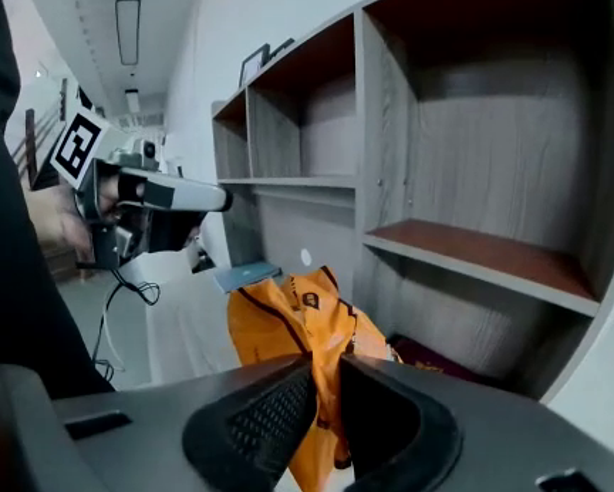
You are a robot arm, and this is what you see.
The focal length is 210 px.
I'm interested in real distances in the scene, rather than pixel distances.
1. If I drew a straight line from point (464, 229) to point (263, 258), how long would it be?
about 730 mm
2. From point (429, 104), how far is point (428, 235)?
about 198 mm
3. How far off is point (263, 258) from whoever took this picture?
about 863 mm
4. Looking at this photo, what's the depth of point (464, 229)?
about 251 mm
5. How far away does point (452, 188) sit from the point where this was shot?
about 259 mm
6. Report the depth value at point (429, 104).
about 250 mm
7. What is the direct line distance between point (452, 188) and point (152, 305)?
about 814 mm
